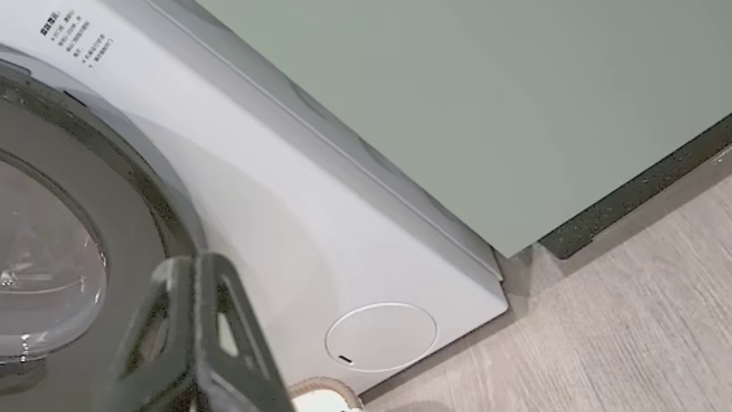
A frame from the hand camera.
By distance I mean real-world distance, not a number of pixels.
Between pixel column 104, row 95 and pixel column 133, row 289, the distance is 193 millimetres.
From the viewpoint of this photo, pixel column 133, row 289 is 555 millimetres away.
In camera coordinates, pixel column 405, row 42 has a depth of 482 millimetres.
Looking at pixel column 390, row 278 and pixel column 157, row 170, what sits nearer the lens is pixel column 157, row 170.
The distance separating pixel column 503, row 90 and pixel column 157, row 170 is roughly 278 millimetres.
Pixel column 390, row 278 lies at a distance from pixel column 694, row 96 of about 284 millimetres.
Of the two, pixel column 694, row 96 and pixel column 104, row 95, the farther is pixel column 694, row 96.
